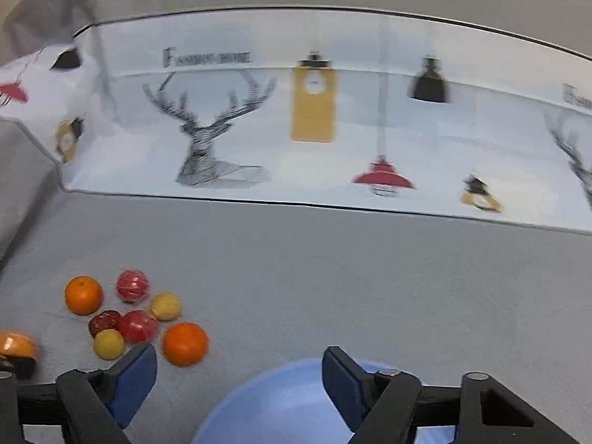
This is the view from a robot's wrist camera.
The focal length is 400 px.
How wide is the orange at x=186, y=340 where the fingers would close on it? -> around 37 mm
From the camera's point of view, is the light blue plate or the orange at x=186, y=340 farther away? -> the orange
Any idea how far the orange at x=186, y=340 is from the light blue plate at x=280, y=414? -> around 95 mm
Depth of the grey sheet at x=564, y=316 from the viewer? -> around 301 mm
